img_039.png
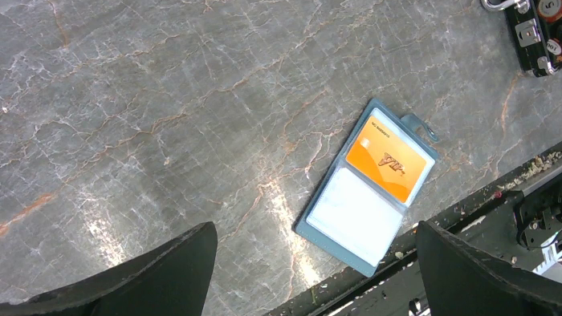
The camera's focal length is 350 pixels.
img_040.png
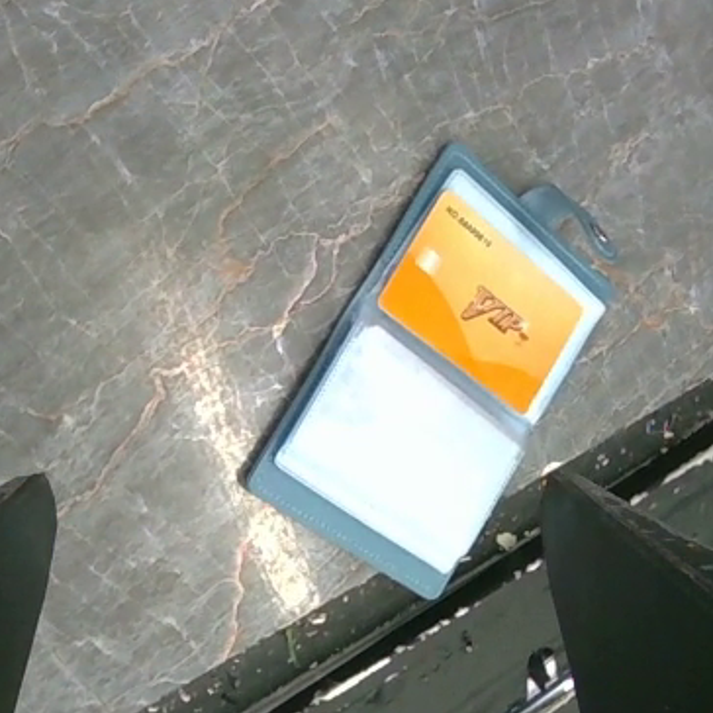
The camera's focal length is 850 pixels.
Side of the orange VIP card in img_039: right.
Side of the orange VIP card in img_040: right.
